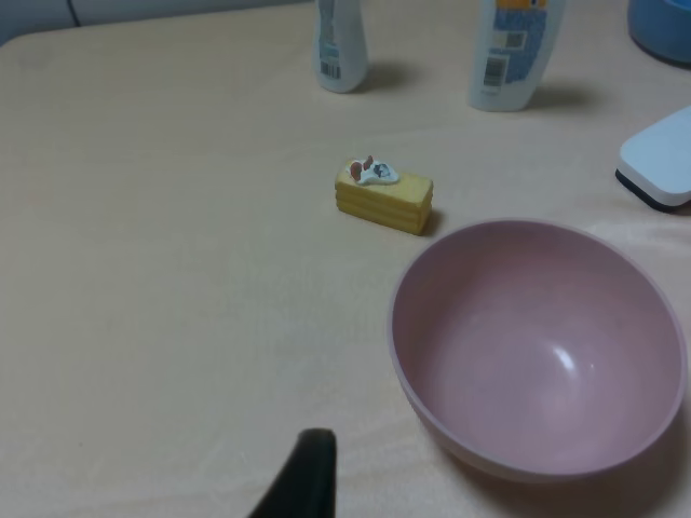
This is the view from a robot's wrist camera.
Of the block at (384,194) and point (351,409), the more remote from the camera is the block at (384,194).
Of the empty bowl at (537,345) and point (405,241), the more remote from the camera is point (405,241).
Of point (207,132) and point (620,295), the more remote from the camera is point (207,132).
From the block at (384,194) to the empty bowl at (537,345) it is 6 inches.
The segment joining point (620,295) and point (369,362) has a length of 6 inches.
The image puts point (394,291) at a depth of 15 inches.
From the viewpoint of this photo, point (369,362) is 17 inches away.
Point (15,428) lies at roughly 16 inches from the camera.
